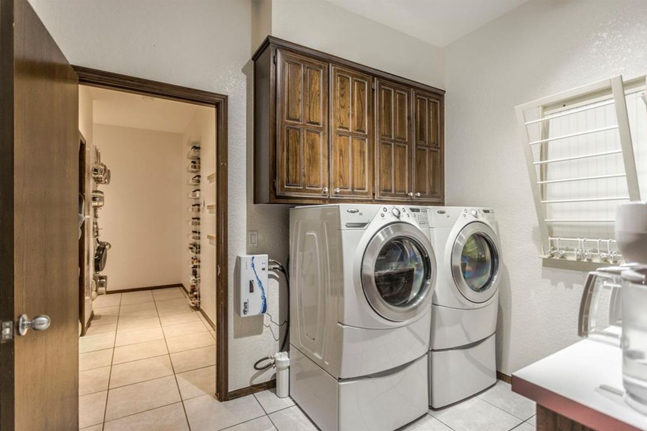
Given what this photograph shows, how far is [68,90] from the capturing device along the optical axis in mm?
1671

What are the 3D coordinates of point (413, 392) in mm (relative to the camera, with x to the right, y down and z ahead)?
(572, 1121, 2042)

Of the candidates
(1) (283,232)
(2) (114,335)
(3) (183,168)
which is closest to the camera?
(1) (283,232)

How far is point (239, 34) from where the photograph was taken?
7.83 ft

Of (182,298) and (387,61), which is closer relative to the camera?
(387,61)

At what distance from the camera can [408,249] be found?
6.66 feet

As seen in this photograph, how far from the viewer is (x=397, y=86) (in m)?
2.68

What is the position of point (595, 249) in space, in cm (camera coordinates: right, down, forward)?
(178, 22, 210)

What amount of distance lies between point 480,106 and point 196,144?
3.73 m

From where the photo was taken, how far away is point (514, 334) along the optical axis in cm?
256

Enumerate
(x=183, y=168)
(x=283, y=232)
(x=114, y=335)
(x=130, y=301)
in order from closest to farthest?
(x=283, y=232), (x=114, y=335), (x=130, y=301), (x=183, y=168)

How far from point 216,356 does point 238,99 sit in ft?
6.16

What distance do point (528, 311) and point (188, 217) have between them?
5096mm

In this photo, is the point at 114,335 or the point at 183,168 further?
the point at 183,168

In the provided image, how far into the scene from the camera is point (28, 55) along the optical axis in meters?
1.22

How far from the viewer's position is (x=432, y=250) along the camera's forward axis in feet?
6.82

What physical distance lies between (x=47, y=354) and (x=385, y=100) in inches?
102

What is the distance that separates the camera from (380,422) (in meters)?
1.90

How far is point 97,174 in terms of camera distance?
419cm

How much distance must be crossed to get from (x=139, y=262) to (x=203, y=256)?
2.14 m

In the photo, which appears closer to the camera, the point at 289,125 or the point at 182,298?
the point at 289,125

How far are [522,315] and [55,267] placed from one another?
9.90 ft

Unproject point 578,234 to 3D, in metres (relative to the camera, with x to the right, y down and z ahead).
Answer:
(1.76, 0.13, 2.22)
